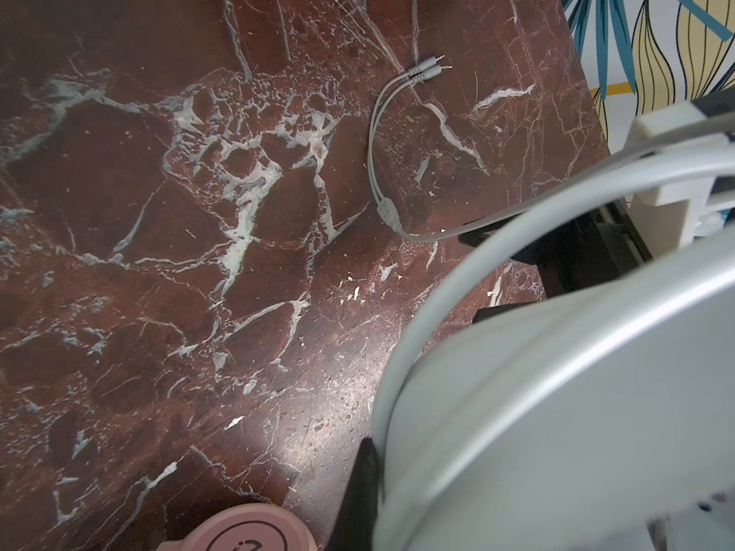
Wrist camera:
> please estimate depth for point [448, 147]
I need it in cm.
Approximately 35.0 cm.
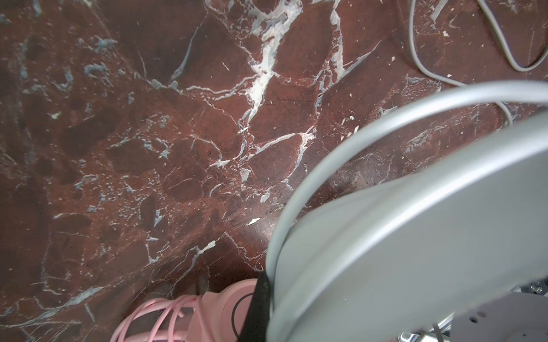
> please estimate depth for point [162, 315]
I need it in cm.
Approximately 16.1 cm.
